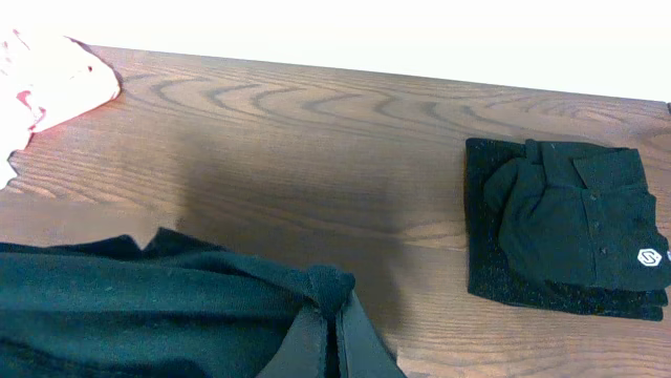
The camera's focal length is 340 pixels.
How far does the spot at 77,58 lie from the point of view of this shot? Approx. 68.1 centimeters
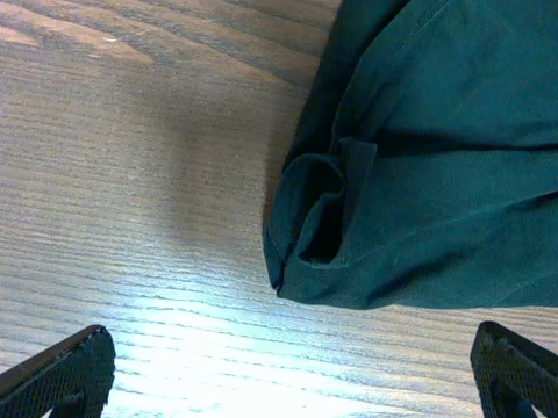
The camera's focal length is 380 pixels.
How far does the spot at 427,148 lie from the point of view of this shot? Approx. 21.9 centimeters
